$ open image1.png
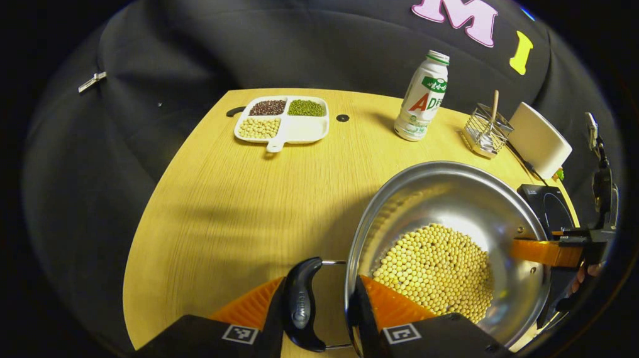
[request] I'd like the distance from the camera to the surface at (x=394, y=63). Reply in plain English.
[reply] 18.2 inches.
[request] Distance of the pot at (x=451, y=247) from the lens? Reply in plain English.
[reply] Roughly 7.9 inches.
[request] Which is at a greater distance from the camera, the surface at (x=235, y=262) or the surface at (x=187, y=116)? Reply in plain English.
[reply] The surface at (x=187, y=116) is farther.
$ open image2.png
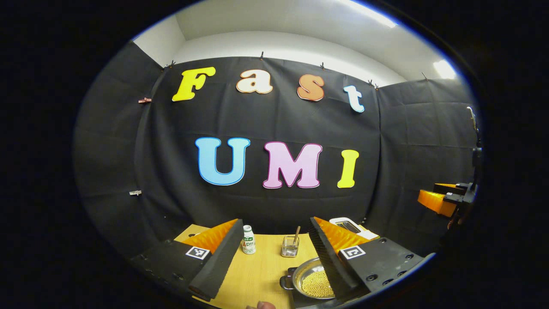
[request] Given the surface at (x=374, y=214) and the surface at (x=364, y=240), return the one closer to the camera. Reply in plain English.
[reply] The surface at (x=364, y=240) is in front.
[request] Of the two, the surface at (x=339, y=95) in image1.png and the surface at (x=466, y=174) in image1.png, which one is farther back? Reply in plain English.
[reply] The surface at (x=339, y=95) in image1.png, I'd say.
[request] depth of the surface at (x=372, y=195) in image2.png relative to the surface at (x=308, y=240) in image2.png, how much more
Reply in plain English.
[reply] The surface at (x=372, y=195) in image2.png is 9.2 inches farther back.
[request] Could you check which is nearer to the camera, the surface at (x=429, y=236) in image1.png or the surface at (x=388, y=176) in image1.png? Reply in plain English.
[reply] Should be the surface at (x=429, y=236) in image1.png.
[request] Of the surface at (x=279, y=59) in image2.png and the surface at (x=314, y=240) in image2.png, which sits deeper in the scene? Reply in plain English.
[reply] The surface at (x=279, y=59) in image2.png is more distant.
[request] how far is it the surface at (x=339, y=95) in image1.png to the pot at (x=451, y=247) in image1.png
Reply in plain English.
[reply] ~18.2 inches
